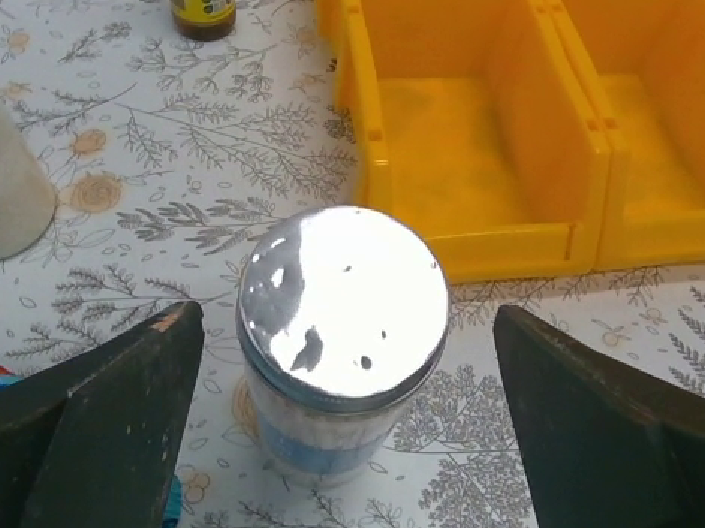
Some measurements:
**Question:** What is the distance between the camera and the spot at (464,36)?
**Answer:** The distance from the camera to the spot at (464,36) comes out to 37.2 cm.

**Question:** Could you estimate how far the spot at (29,124) is from the camera?
**Answer:** The estimated depth of the spot at (29,124) from the camera is 35.6 cm.

**Question:** From the spot at (458,486), how far is the spot at (29,124)?
**Answer:** The distance separating the spot at (458,486) and the spot at (29,124) is roughly 32.3 cm.

**Question:** How far away does the spot at (689,181) sit from the point where this was shot?
**Answer:** Looking through the camera, the spot at (689,181) is about 37.8 cm away.

**Question:** Give me the depth of the spot at (118,202).
**Answer:** The camera is separated from the spot at (118,202) by 33.5 cm.

**Question:** Give the depth of the spot at (574,129) relative to the camera.
**Answer:** The camera is separated from the spot at (574,129) by 30.0 cm.

**Question:** Estimate how far from the lens the spot at (458,486) is.
**Answer:** In this image, the depth of the spot at (458,486) is roughly 27.8 cm.

**Question:** How far apart, point to point, are the spot at (118,202) and the spot at (505,42)?
**Answer:** As the crow flies, the spot at (118,202) to the spot at (505,42) is 25.6 cm.

